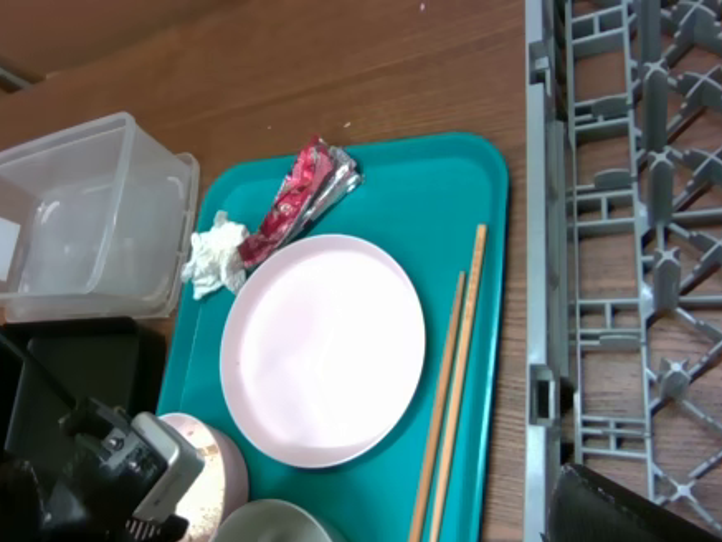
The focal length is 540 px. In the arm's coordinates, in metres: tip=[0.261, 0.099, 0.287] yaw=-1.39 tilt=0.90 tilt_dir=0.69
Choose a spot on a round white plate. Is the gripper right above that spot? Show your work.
Round white plate: at (324, 329)
Where the gripper would land: (538, 481)
Error right in the image ≈ -0.148 m
Error up in the image ≈ 0.117 m
Image right, in the arm's axes = (cos(yaw), sin(yaw)) = (cos(-1.39), sin(-1.39)) = (0.180, -0.984)
Image up, in the arm's axes = (-sin(yaw), cos(yaw)) = (0.984, 0.180)
Move = error right × image right + error up × image up = -0.148 × (0.180, -0.984) + 0.117 × (0.984, 0.180) = (0.088, 0.167) m
Goal = tip + move = (0.261, 0.099) + (0.088, 0.167) = (0.349, 0.266) m
Distance to move = √(0.088² + 0.167²) = 0.189 m
Lined up (within 0.02 m)? 0.189 ≥ 0.02, so no
